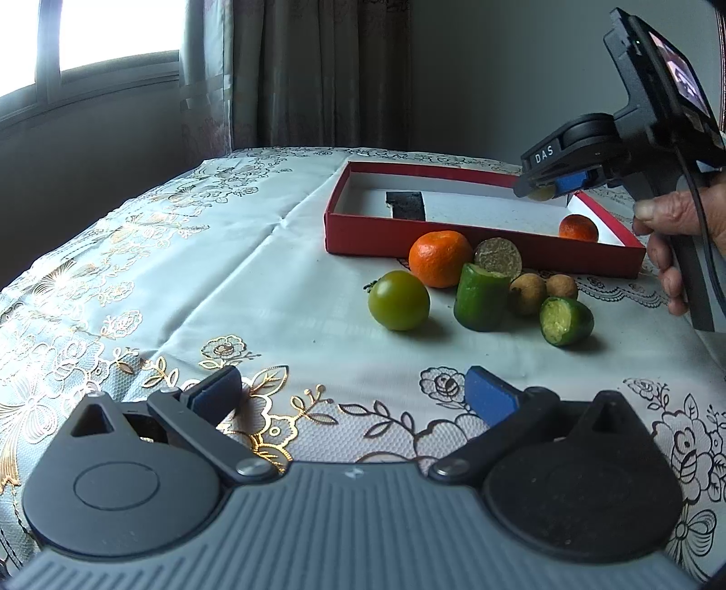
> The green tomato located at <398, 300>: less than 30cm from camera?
yep
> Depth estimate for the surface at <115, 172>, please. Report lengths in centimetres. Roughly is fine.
Around 65cm.
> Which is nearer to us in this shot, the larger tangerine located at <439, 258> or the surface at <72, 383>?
Looks like the surface at <72, 383>.
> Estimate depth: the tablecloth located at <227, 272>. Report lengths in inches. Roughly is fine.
I'd say 10in.
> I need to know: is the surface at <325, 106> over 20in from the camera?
yep
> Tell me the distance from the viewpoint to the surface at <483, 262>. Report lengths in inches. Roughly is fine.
Looks like 9in.
